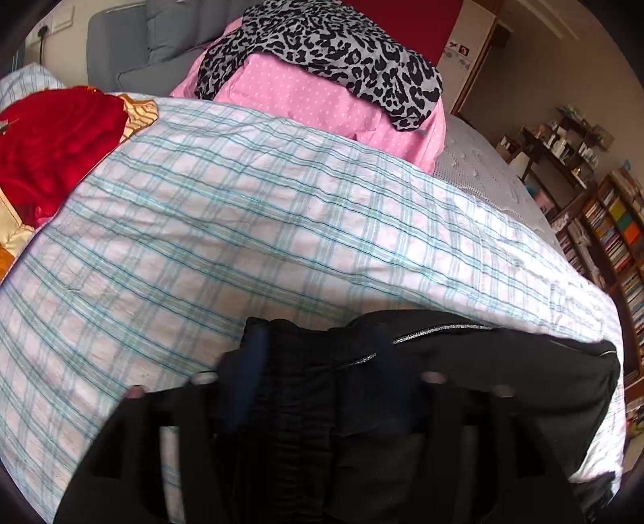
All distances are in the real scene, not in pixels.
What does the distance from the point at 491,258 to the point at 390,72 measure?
50.1 cm

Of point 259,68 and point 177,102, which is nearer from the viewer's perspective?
point 177,102

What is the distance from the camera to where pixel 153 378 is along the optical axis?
0.113m

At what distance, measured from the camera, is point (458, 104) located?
8.649ft

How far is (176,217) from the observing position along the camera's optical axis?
0.176 m

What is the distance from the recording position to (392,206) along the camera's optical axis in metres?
0.243

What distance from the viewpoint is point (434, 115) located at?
1.726ft

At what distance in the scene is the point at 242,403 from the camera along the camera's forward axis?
0.226ft

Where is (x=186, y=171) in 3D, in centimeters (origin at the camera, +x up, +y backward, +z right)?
(8.8, -19.7, -12.4)

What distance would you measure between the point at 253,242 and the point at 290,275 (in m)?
0.038

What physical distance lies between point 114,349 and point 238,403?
0.370 ft

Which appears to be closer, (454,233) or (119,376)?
(119,376)

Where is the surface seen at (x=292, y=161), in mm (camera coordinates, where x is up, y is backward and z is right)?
(105, -237, -27)

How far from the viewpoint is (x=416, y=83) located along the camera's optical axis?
18.59 inches

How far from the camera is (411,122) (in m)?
0.533

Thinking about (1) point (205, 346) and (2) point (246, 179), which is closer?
(1) point (205, 346)

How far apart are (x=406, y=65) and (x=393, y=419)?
705 mm
